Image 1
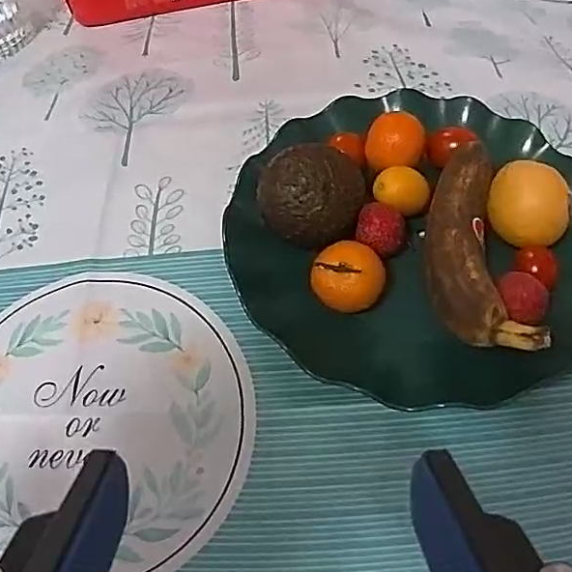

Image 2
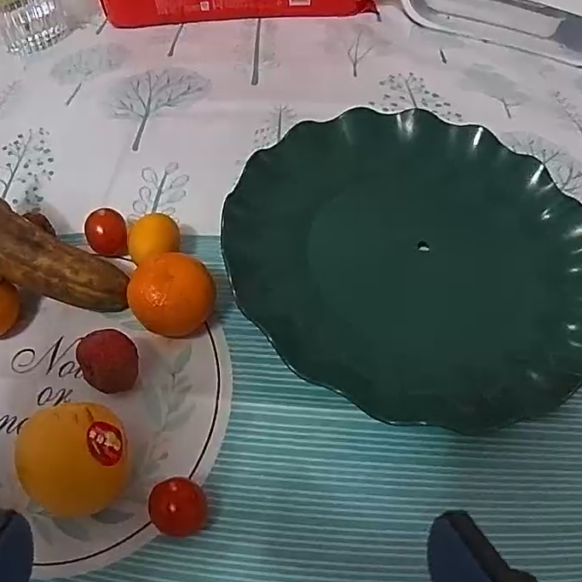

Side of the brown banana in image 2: left.
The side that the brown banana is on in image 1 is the right.
